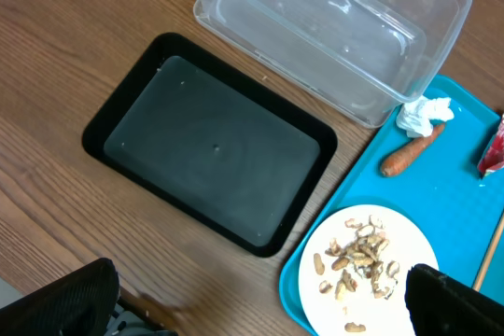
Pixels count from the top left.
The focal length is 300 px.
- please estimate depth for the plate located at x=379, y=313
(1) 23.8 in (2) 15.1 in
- 2
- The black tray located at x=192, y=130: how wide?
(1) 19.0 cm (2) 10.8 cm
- 1
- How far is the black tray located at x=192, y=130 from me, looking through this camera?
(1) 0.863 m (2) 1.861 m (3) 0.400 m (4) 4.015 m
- 3
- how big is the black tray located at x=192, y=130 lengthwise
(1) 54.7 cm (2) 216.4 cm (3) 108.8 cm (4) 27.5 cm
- 4
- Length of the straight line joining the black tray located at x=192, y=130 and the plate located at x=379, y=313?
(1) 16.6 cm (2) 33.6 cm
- 2
